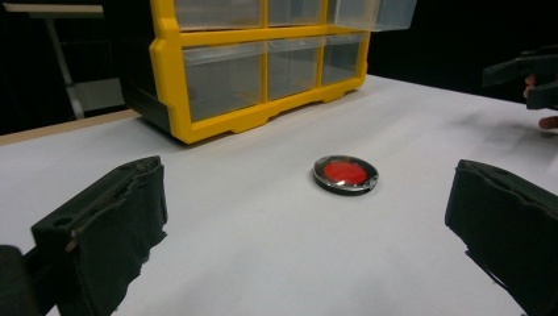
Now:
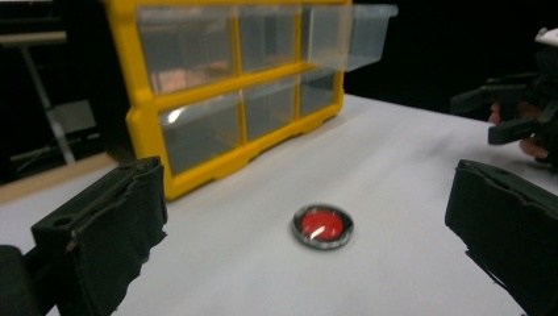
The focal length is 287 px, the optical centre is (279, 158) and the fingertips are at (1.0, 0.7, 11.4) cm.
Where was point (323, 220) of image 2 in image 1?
[346, 168]
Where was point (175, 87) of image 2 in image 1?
[201, 26]
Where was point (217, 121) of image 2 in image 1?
[238, 79]
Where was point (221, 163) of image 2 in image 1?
[241, 116]
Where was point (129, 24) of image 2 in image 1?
out of view
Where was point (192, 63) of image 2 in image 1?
[219, 6]
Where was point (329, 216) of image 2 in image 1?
[352, 165]
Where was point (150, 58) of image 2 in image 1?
out of view
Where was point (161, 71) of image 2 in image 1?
[187, 7]
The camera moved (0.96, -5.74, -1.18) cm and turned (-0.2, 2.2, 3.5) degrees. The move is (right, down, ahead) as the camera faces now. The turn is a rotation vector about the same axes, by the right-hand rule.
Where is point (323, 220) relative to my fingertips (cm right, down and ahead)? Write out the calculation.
In image 1: (346, 168)
Lens distortion: small
Without the rotation = (346, 168) rotated by (0.2, -2.2, -3.5) degrees = (335, 163)
Parallax in y = 163 − 220 = -57 px
Pixels from centre = 163 − 158 = 5 px
Depth = (focal length × move down − pixels from centre × move ahead) ÷ parallax = (287 × (-5.74) − 5 × (-1.18)) ÷ (-57) = (-1647.38 − (-5.9)) ÷ (-57) = -1641.48 ÷ (-57) = 28.8 cm
Right of the camera = (x − centre x) × depth ÷ focal length = (323 − 279) × 28.8 ÷ 287 = 4.4 cm
Down from the camera = (y − centre y) × depth ÷ focal length = (220 − 158) × 28.8 ÷ 287 = 6.2 cm
From the fingertips = (right, down, depth) − fingertips = (4.4, 6.2, 28.8) − (1.0, 0.7, 11.4) = (3.4, 5.5, 17.4) cm
If I closed now, would that point be between the fingertips? no
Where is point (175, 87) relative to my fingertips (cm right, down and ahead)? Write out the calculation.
In image 1: (201, 26)
Lens distortion: small
Without the rotation = (201, 26) rotated by (0.2, -2.2, -3.5) degrees = (181, 29)
Parallax in y = 29 − 87 = -58 px
Pixels from centre = 29 − 158 = -129 px
Depth = (focal length × move down − pixels from centre × move ahead) ÷ parallax = (287 × (-5.74) − (-129) × (-1.18)) ÷ (-58) = (-1647.38 − 152.22) ÷ (-58) = -1799.6 ÷ (-58) = 31.0 cm
Right of the camera = (x − centre x) × depth ÷ focal length = (175 − 279) × 31.0 ÷ 287 = -11.2 cm
Down from the camera = (y − centre y) × depth ÷ focal length = (87 − 158) × 31.0 ÷ 287 = -7.7 cm
From the fingertips = (right, down, depth) − fingertips = (-11.2, -7.7, 31.0) − (1.0, 0.7, 11.4) = (-12.2, -8.4, 19.6) cm
If I closed now, would that point be between the fingertips? no
